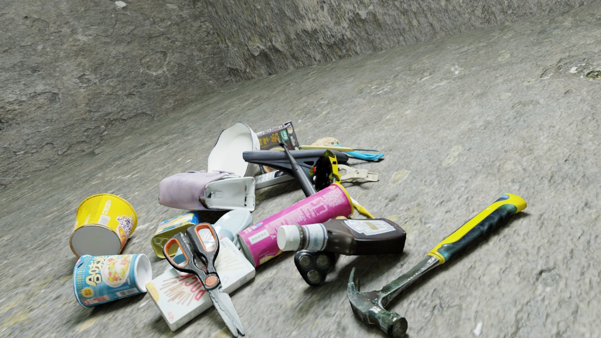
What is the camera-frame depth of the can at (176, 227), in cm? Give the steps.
Edge pixels: (196, 212), (155, 253)
True size parallel to the image plane: about 12.6 cm
Apparent size = sqrt((196 - 155)^2 + (253 - 212)^2) = 58 px
Focal length: about 430 px
Depth = focal length * true size / apparent size = 430 * 12.6 / 58 = 93.4 cm
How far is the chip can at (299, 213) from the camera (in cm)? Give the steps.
Edge pixels: (243, 253), (348, 194)
True size parallel to the image plane: about 21.9 cm
Apparent size = sqrt((348 - 243)^2 + (253 - 194)^2) = 120 px
Depth = focal length * true size / apparent size = 430 * 21.9 / 120 = 78.5 cm
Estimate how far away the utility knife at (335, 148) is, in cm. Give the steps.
Edge pixels: (300, 146), (379, 151)
True size parallel to the image plane: about 19.6 cm
Apparent size = sqrt((379 - 300)^2 + (151 - 146)^2) = 79 px
Depth = focal length * true size / apparent size = 430 * 19.6 / 79 = 106.7 cm
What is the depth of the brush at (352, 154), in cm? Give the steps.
Edge pixels: (318, 139), (381, 158)
True size parallel to the image plane: about 17.3 cm
Apparent size = sqrt((381 - 318)^2 + (158 - 139)^2) = 66 px
Depth = focal length * true size / apparent size = 430 * 17.3 / 66 = 112.7 cm
